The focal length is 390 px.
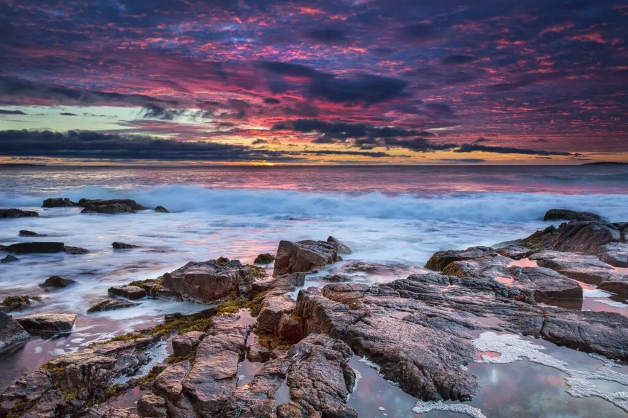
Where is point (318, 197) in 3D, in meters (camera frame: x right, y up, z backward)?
(0.41, 1.02, -34.69)

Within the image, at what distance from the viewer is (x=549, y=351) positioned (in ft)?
16.5

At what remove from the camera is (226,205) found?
32062 millimetres

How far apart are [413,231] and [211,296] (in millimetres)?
12195

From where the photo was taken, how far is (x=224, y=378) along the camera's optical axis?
168 inches

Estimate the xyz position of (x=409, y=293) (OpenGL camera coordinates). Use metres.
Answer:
(1.77, -1.55, -7.14)

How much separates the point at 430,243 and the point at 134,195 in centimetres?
3379

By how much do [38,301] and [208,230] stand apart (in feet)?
35.9

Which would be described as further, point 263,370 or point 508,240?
point 508,240

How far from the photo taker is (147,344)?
5.69 m

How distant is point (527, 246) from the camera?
13.2 m

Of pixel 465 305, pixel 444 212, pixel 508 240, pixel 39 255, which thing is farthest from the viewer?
pixel 444 212

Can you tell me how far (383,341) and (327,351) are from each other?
78cm

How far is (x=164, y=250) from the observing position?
1370 cm

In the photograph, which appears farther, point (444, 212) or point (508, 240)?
point (444, 212)

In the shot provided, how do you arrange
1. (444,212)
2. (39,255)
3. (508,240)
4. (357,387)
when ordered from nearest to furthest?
(357,387) → (39,255) → (508,240) → (444,212)

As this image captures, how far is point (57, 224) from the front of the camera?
797 inches

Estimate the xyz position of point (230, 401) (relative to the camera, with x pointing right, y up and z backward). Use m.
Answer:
(-0.81, -1.89, -3.80)

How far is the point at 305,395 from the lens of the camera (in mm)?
3844

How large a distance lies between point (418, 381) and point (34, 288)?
9.15 metres

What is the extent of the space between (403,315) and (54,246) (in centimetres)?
1215

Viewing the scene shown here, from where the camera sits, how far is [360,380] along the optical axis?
174 inches

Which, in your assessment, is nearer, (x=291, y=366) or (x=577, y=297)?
(x=291, y=366)
